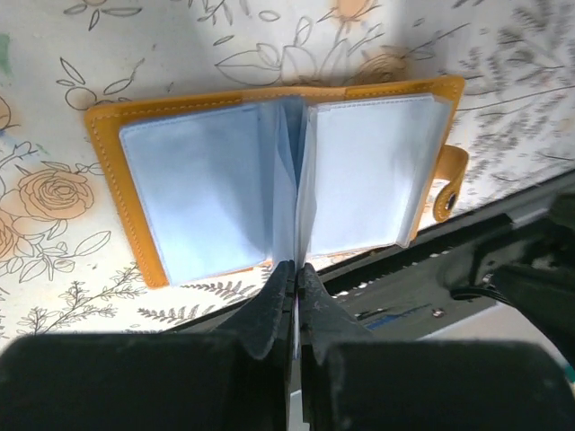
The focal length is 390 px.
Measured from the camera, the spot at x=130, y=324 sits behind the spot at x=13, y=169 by 79 mm.
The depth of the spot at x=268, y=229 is 196 mm.
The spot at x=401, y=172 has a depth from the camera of 193 mm.
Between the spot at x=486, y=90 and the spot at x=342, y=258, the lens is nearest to the spot at x=486, y=90.
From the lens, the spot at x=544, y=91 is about 206 mm away.
